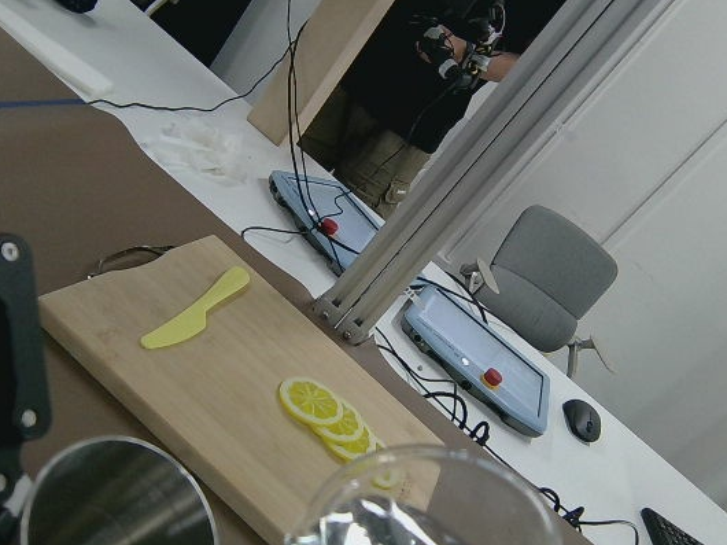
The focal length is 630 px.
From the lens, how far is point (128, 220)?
0.625 m

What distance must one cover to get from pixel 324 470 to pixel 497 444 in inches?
20.57

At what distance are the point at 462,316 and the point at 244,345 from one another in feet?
2.242

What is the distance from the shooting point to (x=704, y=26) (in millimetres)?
2157

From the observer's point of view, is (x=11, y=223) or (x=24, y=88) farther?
(x=24, y=88)

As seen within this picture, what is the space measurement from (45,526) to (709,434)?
2.900 metres

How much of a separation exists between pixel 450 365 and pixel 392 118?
796 millimetres

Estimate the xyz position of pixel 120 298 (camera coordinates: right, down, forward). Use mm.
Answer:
(-193, 21, 505)

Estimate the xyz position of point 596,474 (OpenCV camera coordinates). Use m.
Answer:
(0.403, 0.350, 1.098)

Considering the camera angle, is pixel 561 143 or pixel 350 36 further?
pixel 561 143

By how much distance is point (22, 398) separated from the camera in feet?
0.567

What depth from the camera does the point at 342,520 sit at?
166 mm

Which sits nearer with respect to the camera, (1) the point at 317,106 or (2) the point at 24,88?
(2) the point at 24,88

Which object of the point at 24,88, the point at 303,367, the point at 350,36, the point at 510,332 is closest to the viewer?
the point at 303,367

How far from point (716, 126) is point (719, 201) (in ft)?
0.884

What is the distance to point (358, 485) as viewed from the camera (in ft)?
0.591

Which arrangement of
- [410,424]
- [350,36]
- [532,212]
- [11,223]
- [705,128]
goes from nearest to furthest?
[11,223] → [410,424] → [350,36] → [532,212] → [705,128]

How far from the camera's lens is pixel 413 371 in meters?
0.971

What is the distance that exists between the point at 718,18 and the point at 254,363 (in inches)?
89.01

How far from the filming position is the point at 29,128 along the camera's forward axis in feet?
2.089

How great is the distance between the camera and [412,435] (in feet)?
2.018

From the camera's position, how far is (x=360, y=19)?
4.022ft

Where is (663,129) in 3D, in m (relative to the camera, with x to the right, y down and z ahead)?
(1.089, -0.519, 2.292)
